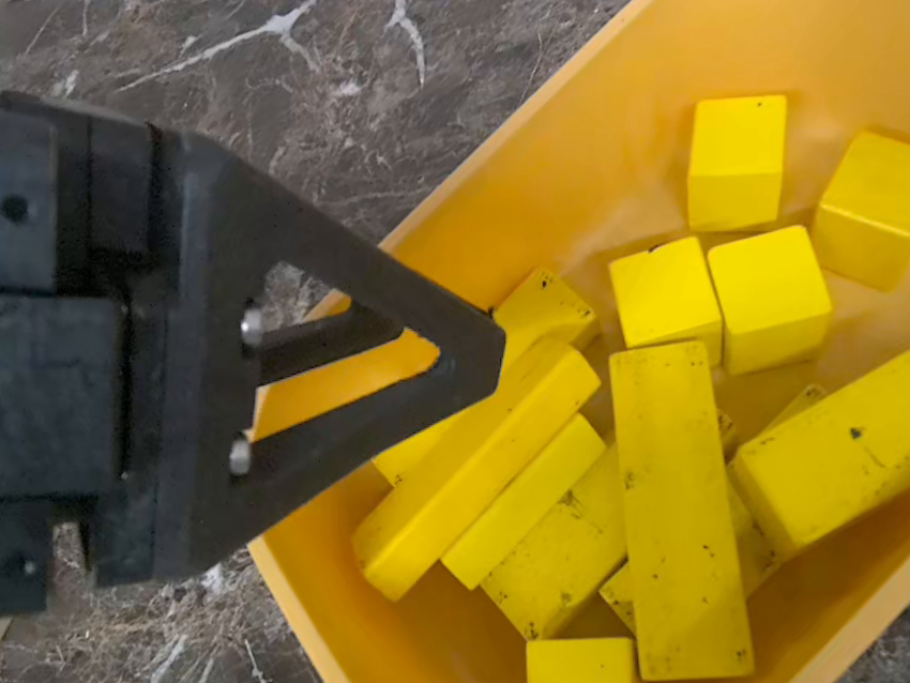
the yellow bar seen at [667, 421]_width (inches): 1
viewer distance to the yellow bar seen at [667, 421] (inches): 8
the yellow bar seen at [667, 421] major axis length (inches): 4
